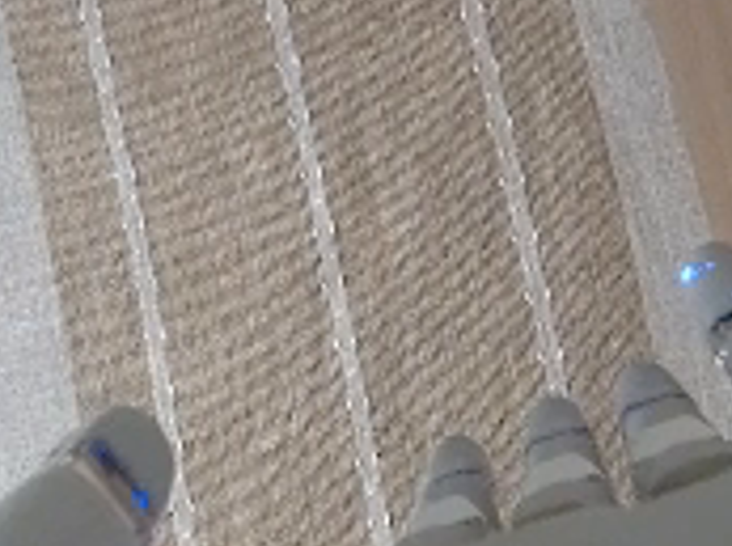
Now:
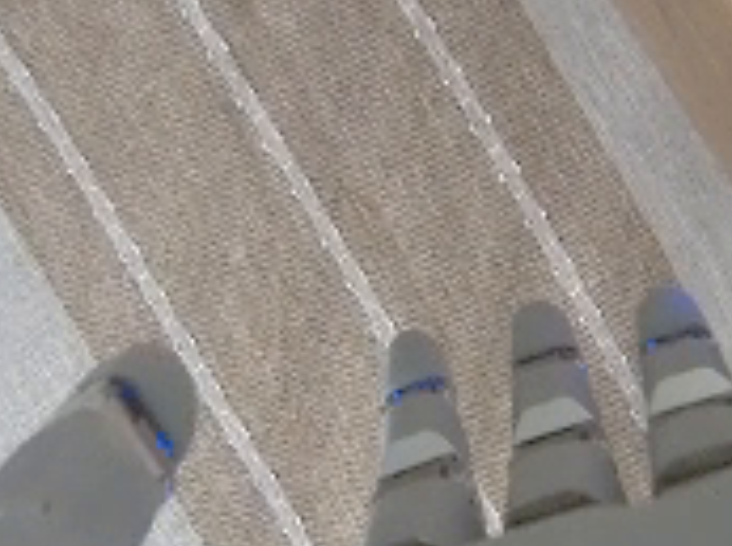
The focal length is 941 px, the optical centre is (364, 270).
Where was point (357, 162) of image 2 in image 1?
[422, 400]
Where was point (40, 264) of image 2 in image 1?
[72, 361]
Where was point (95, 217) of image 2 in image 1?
[143, 339]
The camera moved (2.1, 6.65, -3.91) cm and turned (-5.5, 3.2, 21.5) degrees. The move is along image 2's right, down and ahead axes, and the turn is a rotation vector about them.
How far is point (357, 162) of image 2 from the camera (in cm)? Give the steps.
Same point in image 1: (422, 400)
Lens distortion: small, but non-square pixels can throw off triangulation
Depth: about 57.1 cm
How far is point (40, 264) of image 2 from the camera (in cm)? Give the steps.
Same point in image 1: (72, 361)
Lens distortion: small, but non-square pixels can throw off triangulation
Depth: about 58.8 cm
